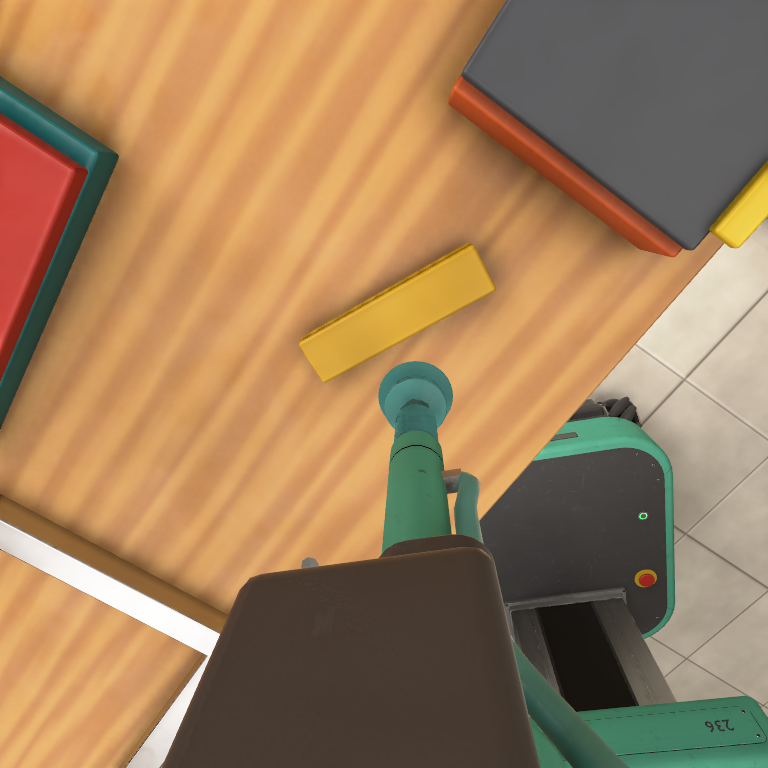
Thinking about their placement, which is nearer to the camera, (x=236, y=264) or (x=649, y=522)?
(x=236, y=264)

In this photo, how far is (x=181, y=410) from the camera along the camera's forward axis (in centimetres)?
33.0

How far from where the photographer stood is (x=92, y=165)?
10.31 inches

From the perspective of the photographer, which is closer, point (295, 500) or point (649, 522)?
point (295, 500)

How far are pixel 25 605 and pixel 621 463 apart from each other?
1.011 metres

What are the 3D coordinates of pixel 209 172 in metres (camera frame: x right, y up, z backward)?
(-0.094, 0.114, -0.280)

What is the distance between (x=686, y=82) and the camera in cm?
21.3

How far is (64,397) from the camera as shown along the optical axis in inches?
13.01

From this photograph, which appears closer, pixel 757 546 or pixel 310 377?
pixel 310 377

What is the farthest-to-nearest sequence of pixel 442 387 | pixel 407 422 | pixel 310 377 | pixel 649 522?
pixel 649 522 → pixel 310 377 → pixel 442 387 → pixel 407 422

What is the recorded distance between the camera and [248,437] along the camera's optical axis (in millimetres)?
334

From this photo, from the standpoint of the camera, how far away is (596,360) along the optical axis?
0.306 metres

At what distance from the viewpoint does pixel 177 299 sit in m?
0.305

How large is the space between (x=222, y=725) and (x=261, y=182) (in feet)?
0.911

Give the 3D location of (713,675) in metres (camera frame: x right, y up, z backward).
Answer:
(0.999, -0.884, -1.583)

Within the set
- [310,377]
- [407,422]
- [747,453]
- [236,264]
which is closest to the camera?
[407,422]

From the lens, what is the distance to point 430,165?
274 millimetres

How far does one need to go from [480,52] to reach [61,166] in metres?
0.200

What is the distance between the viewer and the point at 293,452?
336 millimetres

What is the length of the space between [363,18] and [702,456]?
140.9 cm

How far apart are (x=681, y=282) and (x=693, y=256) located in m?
0.015

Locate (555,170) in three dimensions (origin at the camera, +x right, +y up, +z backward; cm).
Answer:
(7.9, 9.8, -24.0)

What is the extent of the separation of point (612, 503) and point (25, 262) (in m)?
1.110
